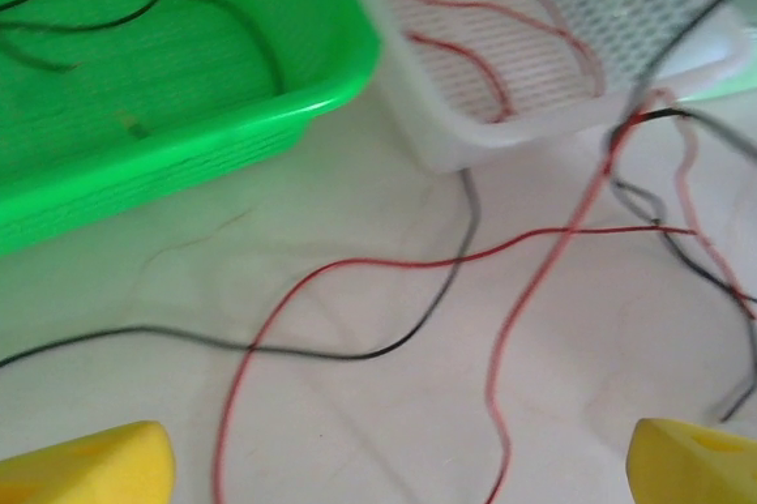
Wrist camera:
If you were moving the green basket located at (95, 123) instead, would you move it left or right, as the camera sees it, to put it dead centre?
right
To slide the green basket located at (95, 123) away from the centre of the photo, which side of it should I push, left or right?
right
